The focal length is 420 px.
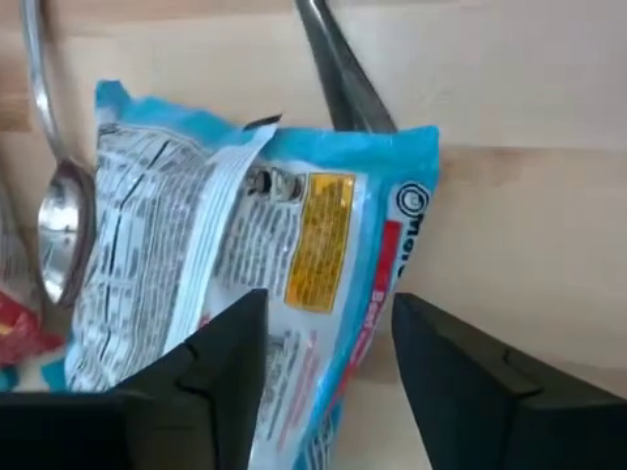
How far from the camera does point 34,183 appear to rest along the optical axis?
19.1cm

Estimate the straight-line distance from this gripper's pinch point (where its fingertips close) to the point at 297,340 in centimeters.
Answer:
2.3

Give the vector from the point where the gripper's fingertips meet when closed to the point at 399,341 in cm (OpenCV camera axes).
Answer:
(1.5, 0.6, -1.0)

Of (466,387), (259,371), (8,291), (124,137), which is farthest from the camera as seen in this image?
(8,291)

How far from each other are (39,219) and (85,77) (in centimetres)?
6.6

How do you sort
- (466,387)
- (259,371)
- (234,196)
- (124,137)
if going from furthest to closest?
1. (124,137)
2. (234,196)
3. (259,371)
4. (466,387)

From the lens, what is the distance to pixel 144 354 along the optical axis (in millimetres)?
143

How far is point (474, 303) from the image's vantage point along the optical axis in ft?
0.479

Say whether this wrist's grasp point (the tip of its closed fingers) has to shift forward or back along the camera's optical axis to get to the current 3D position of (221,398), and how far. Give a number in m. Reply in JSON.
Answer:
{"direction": "back", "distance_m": 0.047}

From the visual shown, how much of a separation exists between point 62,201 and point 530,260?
0.609 feet

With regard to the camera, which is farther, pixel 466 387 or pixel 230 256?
pixel 230 256

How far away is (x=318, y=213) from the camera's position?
122 mm

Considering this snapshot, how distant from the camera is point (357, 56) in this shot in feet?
0.473

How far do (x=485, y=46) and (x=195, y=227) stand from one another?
0.106 metres

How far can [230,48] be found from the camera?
0.511ft

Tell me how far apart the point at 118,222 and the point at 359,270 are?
0.087 m

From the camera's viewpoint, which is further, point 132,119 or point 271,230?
point 132,119

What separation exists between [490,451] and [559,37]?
120mm

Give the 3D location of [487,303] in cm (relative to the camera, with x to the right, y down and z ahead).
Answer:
(5.8, 2.3, 14.5)

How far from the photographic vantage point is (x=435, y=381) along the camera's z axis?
81mm

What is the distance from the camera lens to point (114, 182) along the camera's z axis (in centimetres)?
14.9

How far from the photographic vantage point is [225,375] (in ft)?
0.212

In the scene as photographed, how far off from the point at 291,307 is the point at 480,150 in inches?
3.07

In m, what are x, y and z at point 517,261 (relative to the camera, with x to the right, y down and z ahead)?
(0.066, 0.009, 0.140)

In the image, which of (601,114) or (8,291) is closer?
(601,114)

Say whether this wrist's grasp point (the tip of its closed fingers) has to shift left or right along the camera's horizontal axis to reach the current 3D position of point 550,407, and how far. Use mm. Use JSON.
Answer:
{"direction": "right", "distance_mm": 23}

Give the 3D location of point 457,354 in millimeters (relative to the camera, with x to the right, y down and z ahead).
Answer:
(24, 20, 72)
